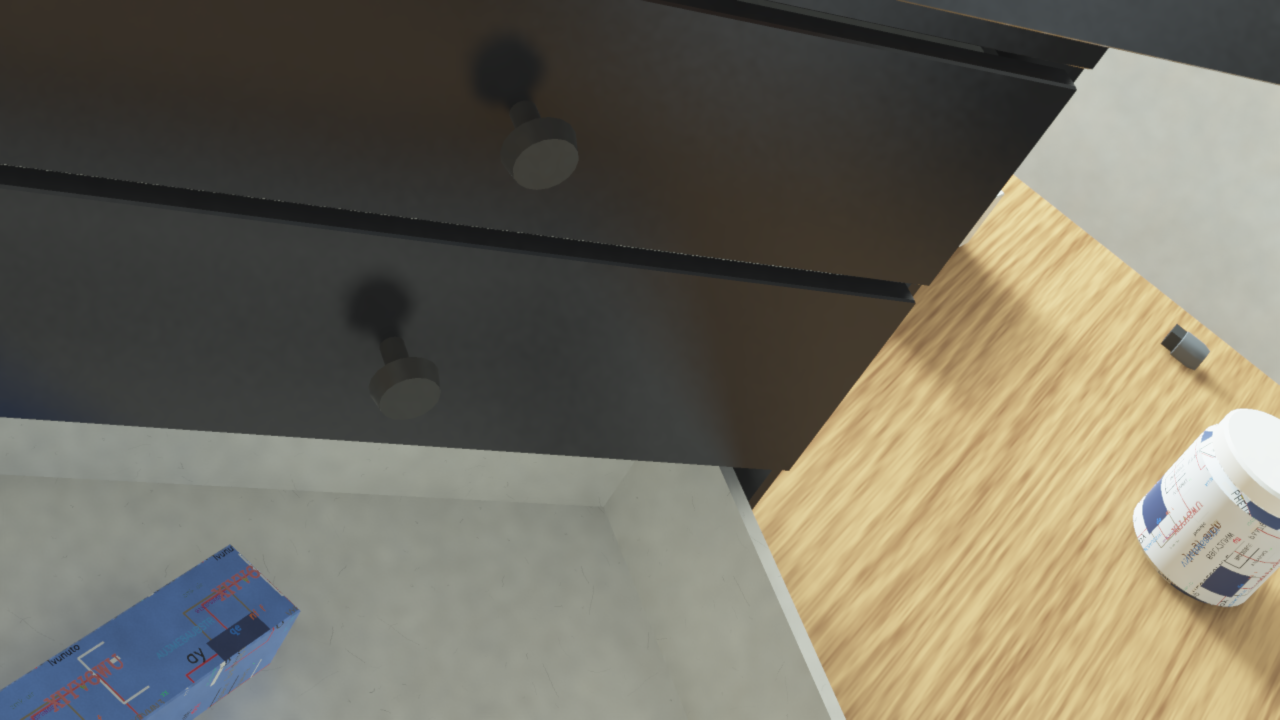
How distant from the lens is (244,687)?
92.3 centimetres

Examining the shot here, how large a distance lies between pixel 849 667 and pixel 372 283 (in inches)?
16.61

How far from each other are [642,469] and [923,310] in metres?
0.378

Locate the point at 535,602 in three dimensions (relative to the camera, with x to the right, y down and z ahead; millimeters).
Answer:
(-50, 116, 1040)

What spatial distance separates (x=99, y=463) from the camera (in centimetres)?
95.8

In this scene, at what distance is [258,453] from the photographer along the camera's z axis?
98.9 cm

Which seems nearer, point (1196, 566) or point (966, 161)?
point (966, 161)

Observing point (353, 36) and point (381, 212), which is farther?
point (381, 212)

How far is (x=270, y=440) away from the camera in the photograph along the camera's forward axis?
98.5 cm

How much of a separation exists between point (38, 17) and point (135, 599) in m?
0.333

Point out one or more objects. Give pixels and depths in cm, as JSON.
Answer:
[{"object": "plug", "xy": [1185, 347], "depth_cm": 150.0}]

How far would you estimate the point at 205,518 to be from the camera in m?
0.980

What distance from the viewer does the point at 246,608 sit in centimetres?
90.1

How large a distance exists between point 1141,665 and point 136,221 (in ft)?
2.338

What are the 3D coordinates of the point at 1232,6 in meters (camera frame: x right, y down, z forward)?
(0.156, -0.093, 0.569)

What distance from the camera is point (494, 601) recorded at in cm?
102.7

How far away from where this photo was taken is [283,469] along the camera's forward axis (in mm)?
1004
